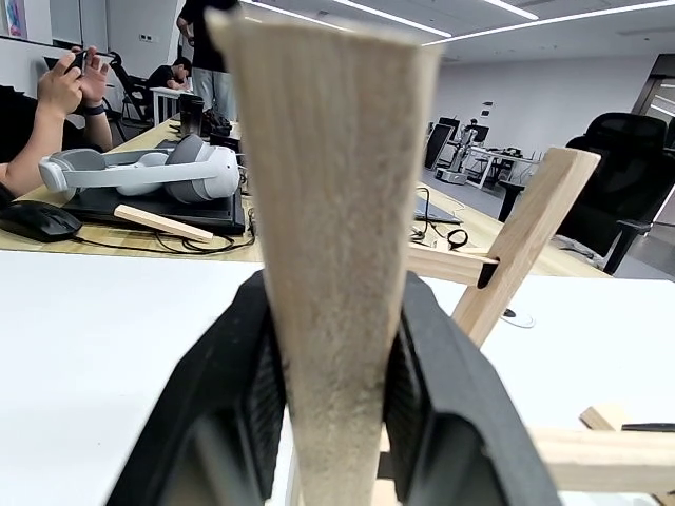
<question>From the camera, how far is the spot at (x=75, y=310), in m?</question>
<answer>About 0.31 meters.</answer>
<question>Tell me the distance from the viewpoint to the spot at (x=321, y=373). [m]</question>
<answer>Depth: 0.06 meters.</answer>
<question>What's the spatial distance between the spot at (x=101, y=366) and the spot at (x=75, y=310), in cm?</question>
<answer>About 9 centimeters apart.</answer>
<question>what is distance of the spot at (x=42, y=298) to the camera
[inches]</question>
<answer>Looks like 12 inches.</answer>
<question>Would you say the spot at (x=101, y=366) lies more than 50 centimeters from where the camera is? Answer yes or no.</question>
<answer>No</answer>
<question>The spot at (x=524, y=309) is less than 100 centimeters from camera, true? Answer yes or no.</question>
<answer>Yes</answer>
